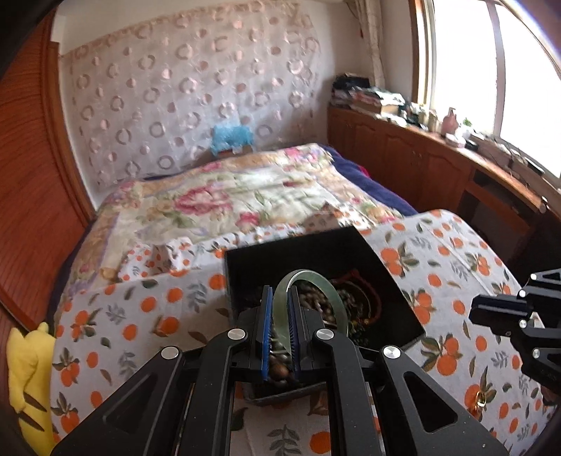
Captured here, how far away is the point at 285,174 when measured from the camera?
3.503 ft

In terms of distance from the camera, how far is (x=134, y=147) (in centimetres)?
143.4

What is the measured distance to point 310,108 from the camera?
1.762 m

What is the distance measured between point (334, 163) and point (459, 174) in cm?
76.4

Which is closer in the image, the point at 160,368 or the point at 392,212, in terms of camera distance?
the point at 160,368

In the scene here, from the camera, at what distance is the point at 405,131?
113.3cm

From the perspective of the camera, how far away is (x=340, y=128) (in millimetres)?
1784

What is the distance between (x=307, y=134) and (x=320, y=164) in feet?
3.193

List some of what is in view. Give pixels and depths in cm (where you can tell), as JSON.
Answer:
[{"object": "yellow plush toy", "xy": [27, 368]}, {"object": "open black box", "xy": [363, 256], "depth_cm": 18.7}, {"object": "pale green jade bangle", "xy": [317, 282]}]

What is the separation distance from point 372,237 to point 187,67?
1.877 metres

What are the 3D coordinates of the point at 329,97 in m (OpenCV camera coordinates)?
(0.482, -1.389, 1.761)

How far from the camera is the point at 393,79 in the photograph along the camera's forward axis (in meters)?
1.335

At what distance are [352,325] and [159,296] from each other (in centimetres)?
20.4

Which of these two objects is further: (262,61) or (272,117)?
(272,117)

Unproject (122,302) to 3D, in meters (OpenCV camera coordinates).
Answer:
(-0.189, 0.077, 0.200)

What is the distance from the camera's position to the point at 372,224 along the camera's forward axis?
0.733 meters

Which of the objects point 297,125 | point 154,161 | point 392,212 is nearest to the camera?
point 392,212

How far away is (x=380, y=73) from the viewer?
1.356 meters
